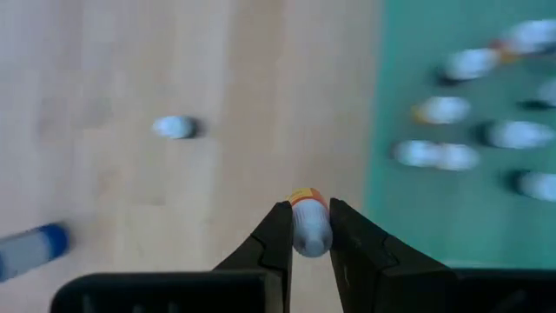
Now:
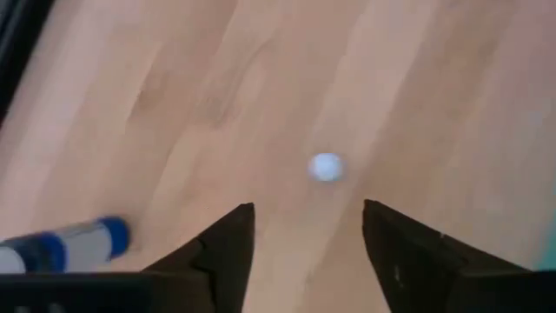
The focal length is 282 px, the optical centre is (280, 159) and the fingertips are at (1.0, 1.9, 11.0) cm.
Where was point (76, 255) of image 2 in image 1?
[14, 258]
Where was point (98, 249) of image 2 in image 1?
[35, 251]
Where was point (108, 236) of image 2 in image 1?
[44, 239]
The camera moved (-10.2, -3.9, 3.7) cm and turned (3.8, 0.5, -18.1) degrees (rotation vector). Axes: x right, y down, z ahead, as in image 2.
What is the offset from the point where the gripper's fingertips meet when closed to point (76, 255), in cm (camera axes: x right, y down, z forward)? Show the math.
Same point in image 1: (14, 258)
Lens distortion: small
Corrected for the turn = (14, 258) rotated by (-3.8, -0.5, 18.1) degrees = (-16, 189)
Disparity in x = -16 − 76 = -92 px
Pixels from centre = -16 − 280 = -296 px
Depth = (focal length × move right − pixels from centre × move ahead) / disparity = (282 × (-10.2) − (-296) × 3.7) / (-92) = (-2876.4 − (-1095.2)) / (-92) = -1781.2 / (-92) = 19.4 cm
Right of the camera ≈ -14.3 cm
Down from the camera ≈ 6.7 cm
Offset = (right, down, depth) − fingertips = (-14.3, 6.7, 19.4) − (1.0, 1.9, 11.0) = (-15.3, 4.8, 8.4) cm
Between the fingers? no
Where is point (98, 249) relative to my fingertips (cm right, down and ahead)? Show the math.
Same point in image 1: (35, 251)
Lens distortion: small
Corrected for the turn = (35, 251) rotated by (-3.8, -0.5, 18.1) degrees = (7, 189)
Disparity in x = 7 − 98 = -91 px
Pixels from centre = 7 − 280 = -273 px
Depth = (focal length × move right − pixels from centre × move ahead) / disparity = (282 × (-10.2) − (-273) × 3.7) / (-91) = (-2876.4 − (-1010.1)) / (-91) = -1866.3 / (-91) = 20.5 cm
Right of the camera ≈ -13.4 cm
Down from the camera ≈ 6.6 cm
Offset = (right, down, depth) − fingertips = (-13.4, 6.6, 20.5) − (1.0, 1.9, 11.0) = (-14.4, 4.7, 9.5) cm
Between the fingers? no
